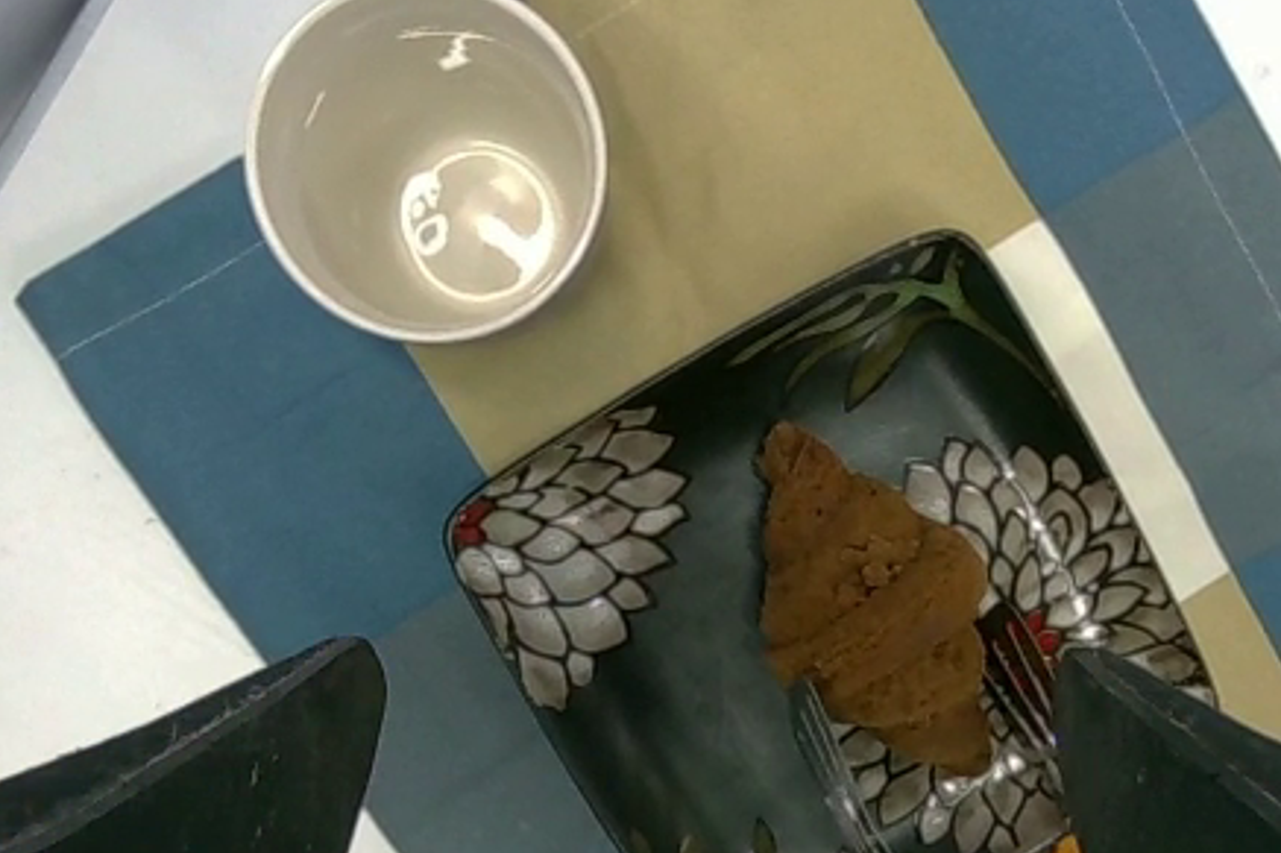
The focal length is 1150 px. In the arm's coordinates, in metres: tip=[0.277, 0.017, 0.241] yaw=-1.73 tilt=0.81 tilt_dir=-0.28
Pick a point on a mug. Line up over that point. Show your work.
Mug: at (429, 142)
Where the gripper would land: (661, 529)
Offset right in the image ≈ -0.067 m
Offset up in the image ≈ 0.115 m
Image right, in the arm's axes = (cos(yaw), sin(yaw)) = (cos(-1.73), sin(-1.73)) = (-0.159, -0.987)
Image up, in the arm's axes = (-sin(yaw), cos(yaw)) = (0.987, -0.159)
Move = offset right · image right + offset up · image up = -0.067 · (-0.159, -0.987) + 0.115 · (0.987, -0.159) = (0.124, 0.048) m
Target = tip + move = (0.277, 0.017) + (0.124, 0.048) = (0.401, 0.065) m
Distance to move = √(0.124² + 0.048²) = 0.133 m
Lined up before the move (within 0.02 m)? 0.133 ≥ 0.02, so no
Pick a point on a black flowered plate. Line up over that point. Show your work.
Black flowered plate: at (611, 567)
Where the gripper would land: (661, 529)
Offset right in the image ≈ -0.015 m
Offset up in the image ≈ -0.012 m
Image right, in the arm's axes = (cos(yaw), sin(yaw)) = (cos(-1.73), sin(-1.73)) = (-0.159, -0.987)
Image up, in the arm's axes = (-sin(yaw), cos(yaw)) = (0.987, -0.159)
Move = offset right · image right + offset up · image up = -0.015 · (-0.159, -0.987) + (-0.012) · (0.987, -0.159) = (-0.009, 0.017) m
Target = tip + move = (0.277, 0.017) + (-0.009, 0.017) = (0.268, 0.034) m
Distance to move = √((-0.009)² + 0.017²) = 0.019 m
Lined up before the move (within 0.02 m)? 0.019 < 0.02, so yes
